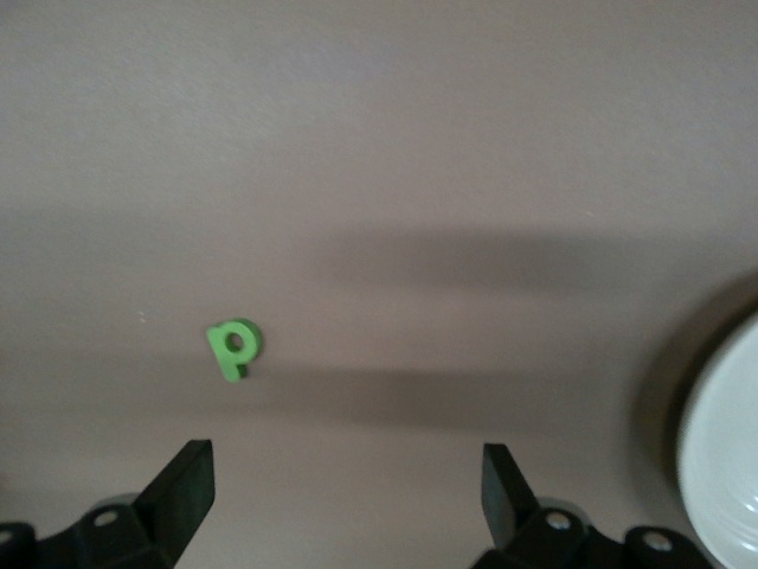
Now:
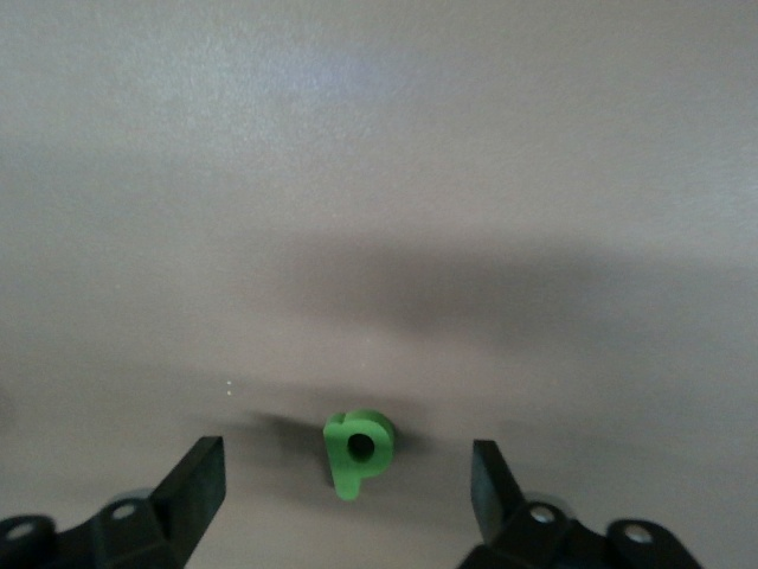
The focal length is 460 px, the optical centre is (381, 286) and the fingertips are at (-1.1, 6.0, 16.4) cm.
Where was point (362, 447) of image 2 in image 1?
[238, 344]
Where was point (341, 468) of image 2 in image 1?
[223, 359]
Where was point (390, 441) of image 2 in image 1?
[254, 337]
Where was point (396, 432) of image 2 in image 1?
[259, 330]
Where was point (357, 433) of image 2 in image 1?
[229, 332]
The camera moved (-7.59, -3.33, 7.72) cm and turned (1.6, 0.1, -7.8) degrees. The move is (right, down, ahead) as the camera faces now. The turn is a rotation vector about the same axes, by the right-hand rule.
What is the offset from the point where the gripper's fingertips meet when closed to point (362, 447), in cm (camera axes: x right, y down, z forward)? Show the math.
In image 1: (238, 344)
Lens distortion: small
With the camera's turn undone = (238, 344) rotated by (-1.6, -0.1, 7.8) degrees = (229, 337)
Parallax in x = 229 - 362 = -133 px
Pixels from centre = 229 - 381 = -152 px
Depth = (focal length * move right - pixels from centre * move ahead) / parallax = (460 * (-7.59) - (-152) * 7.72) / (-133) = (-3491.4 - (-1173.44)) / (-133) = -2317.96 / (-133) = 17.4 cm
Right of the camera = (x - centre x) * depth / focal length = (362 - 381) * 17.4 / 460 = -0.7 cm
Down from the camera = (y - centre y) * depth / focal length = (447 - 286) * 17.4 / 460 = 6.1 cm
From the fingertips = (right, down, depth) - fingertips = (-0.7, 6.1, 17.4) - (-1.1, 6.0, 16.4) = (0.4, 0.1, 1.0) cm
Would closing now pinch that exact spot? maybe
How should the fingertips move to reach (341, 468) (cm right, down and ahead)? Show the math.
In image 1: (223, 359)
Lens distortion: small
With the camera's turn undone = (223, 359) rotated by (-1.6, -0.1, 7.8) degrees = (212, 350)
Parallax in x = 212 - 341 = -129 px
Pixels from centre = 212 - 381 = -169 px
Depth = (focal length * move right - pixels from centre * move ahead) / parallax = (460 * (-7.59) - (-169) * 7.72) / (-129) = (-3491.4 - (-1304.68)) / (-129) = -2186.72 / (-129) = 17.0 cm
Right of the camera = (x - centre x) * depth / focal length = (341 - 381) * 17.0 / 460 = -1.5 cm
Down from the camera = (y - centre y) * depth / focal length = (468 - 286) * 17.0 / 460 = 6.7 cm
From the fingertips = (right, down, depth) - fingertips = (-1.5, 6.7, 17.0) - (-1.1, 6.0, 16.4) = (-0.4, 0.7, 0.6) cm
Would closing now pinch that exact spot? maybe
